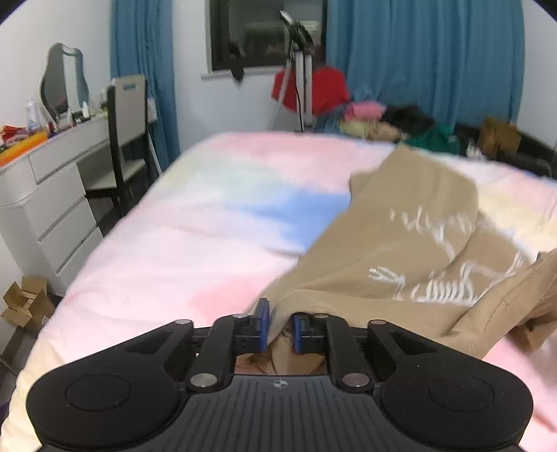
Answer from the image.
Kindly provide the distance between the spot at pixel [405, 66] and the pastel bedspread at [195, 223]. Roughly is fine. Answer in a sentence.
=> The real-world distance between the spot at pixel [405, 66] and the pastel bedspread at [195, 223] is approximately 169 centimetres.
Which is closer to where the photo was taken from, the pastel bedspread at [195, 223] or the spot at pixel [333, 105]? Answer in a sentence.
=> Looking at the pastel bedspread at [195, 223] and the spot at pixel [333, 105], the camera sits closer to the pastel bedspread at [195, 223].
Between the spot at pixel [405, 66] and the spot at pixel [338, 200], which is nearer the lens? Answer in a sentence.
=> From the camera's viewpoint, the closer of the spot at pixel [338, 200] and the spot at pixel [405, 66] is the spot at pixel [338, 200].
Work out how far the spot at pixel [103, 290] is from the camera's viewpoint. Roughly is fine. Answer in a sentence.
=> In this image, the depth of the spot at pixel [103, 290] is roughly 25 centimetres.
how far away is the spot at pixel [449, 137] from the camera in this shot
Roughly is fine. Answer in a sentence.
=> From where the picture was taken, the spot at pixel [449, 137] is about 110 centimetres away.
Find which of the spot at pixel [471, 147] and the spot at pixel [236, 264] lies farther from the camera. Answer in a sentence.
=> Comparing how far the spot at pixel [471, 147] and the spot at pixel [236, 264] are from the camera, the farther is the spot at pixel [471, 147].
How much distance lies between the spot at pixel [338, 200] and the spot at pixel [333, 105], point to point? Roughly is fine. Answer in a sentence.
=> The distance of the spot at pixel [338, 200] from the spot at pixel [333, 105] is about 106 centimetres.
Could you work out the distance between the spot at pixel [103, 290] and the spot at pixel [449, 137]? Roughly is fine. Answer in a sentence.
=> The actual distance between the spot at pixel [103, 290] and the spot at pixel [449, 137] is close to 151 centimetres.
